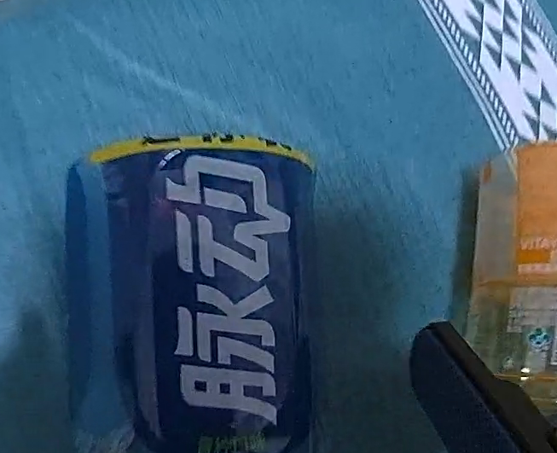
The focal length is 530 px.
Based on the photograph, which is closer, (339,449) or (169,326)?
(169,326)

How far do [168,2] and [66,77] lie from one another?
4.7 cm

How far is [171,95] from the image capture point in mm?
169

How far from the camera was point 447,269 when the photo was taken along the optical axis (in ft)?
0.60

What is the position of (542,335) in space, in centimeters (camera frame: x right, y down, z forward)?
(7.4, 3.1, 13.1)

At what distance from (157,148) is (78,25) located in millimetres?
95

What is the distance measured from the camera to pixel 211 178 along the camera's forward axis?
0.10 metres

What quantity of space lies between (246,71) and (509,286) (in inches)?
4.38

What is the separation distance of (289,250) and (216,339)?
24 millimetres

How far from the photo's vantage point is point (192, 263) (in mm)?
99

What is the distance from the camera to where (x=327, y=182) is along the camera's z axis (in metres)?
0.18

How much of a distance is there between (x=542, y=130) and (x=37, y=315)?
0.674 feet

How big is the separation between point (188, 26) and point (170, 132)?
0.04 m

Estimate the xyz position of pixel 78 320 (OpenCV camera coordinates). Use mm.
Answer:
(-42, 21, 106)

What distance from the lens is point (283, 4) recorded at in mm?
185

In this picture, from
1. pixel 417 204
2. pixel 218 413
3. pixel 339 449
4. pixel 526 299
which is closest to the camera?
pixel 218 413

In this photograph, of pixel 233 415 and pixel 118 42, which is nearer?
pixel 233 415

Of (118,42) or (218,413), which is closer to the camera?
(218,413)

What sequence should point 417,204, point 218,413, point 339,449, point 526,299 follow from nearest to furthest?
point 218,413
point 526,299
point 339,449
point 417,204

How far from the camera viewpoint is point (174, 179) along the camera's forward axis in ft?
0.33

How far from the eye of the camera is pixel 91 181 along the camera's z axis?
0.11 meters

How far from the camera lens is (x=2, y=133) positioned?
0.15 m

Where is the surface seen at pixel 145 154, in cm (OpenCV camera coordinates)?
(-2.6, -1.4, 10.2)
